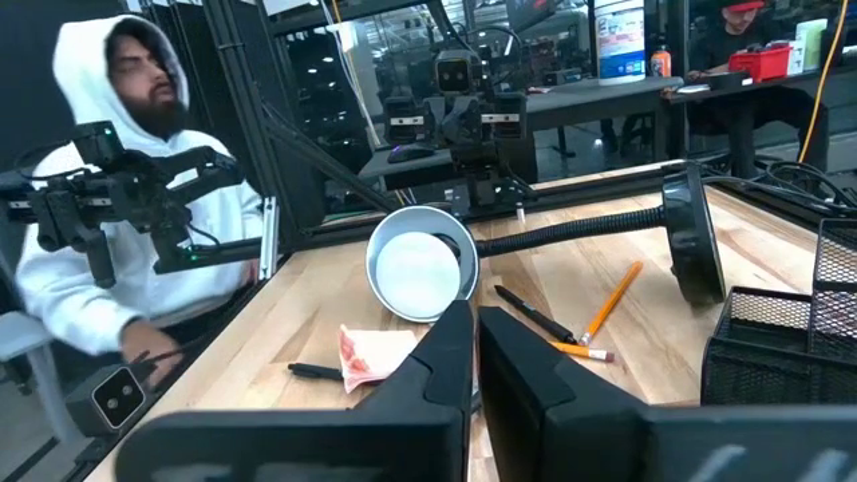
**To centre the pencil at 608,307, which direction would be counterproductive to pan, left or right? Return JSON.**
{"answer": "left"}

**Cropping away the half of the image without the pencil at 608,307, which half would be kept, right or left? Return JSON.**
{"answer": "right"}

